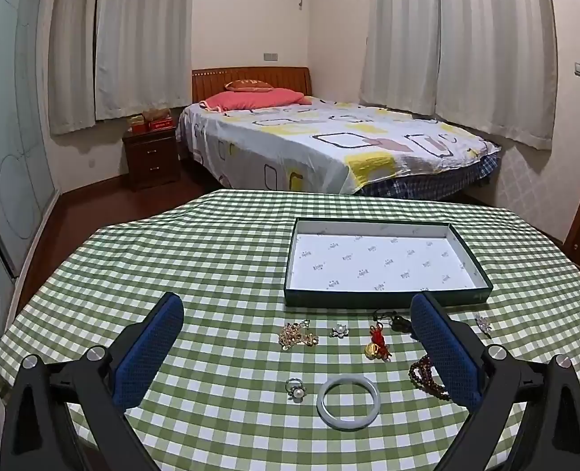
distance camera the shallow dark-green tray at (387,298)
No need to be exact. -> 36 centimetres
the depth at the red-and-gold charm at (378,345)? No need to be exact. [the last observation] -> 32 centimetres
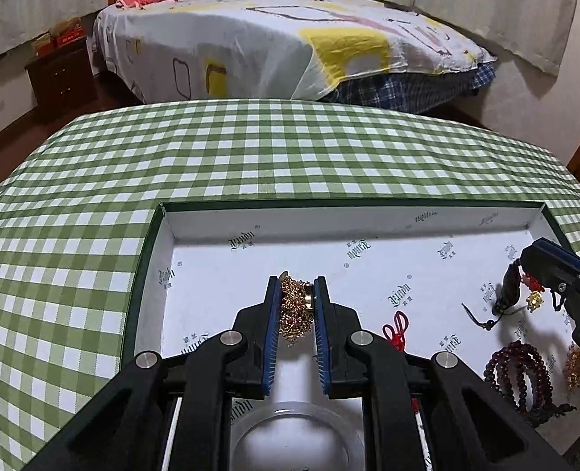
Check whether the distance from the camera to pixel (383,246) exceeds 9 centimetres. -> yes
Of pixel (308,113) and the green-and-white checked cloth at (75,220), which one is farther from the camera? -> pixel (308,113)
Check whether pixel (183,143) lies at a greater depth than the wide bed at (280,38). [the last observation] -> no
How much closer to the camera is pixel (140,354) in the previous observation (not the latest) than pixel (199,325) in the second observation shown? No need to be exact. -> 7 centimetres
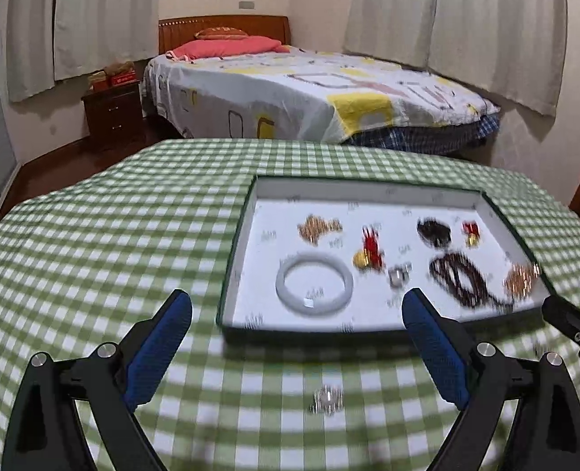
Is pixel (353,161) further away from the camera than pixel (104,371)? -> yes
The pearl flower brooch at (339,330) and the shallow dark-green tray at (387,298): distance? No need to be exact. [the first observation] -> 8 centimetres
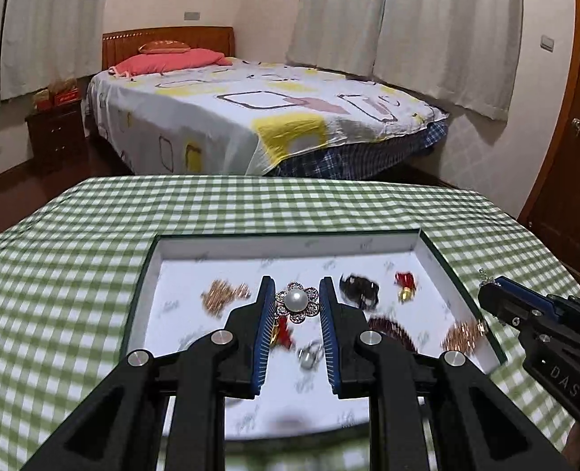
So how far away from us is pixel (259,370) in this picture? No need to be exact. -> 7 centimetres
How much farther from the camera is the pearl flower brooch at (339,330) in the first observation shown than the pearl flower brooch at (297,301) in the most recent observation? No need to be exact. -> 22 centimetres
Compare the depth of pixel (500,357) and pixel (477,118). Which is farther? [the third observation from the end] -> pixel (477,118)
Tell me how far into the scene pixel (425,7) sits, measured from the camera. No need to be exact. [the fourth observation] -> 105 centimetres
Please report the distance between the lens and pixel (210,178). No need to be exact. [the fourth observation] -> 51 centimetres
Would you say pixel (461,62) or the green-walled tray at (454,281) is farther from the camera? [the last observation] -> pixel (461,62)
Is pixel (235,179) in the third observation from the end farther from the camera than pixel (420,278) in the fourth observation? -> no
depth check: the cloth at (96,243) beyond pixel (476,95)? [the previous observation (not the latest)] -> no
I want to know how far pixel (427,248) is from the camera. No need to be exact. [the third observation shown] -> 29 centimetres
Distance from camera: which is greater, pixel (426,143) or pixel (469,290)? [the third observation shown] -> pixel (426,143)
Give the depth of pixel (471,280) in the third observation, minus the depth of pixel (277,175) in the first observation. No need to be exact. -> -82 centimetres
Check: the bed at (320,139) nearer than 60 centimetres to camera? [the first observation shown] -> no
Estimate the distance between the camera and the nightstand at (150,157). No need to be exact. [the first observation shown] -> 199 centimetres
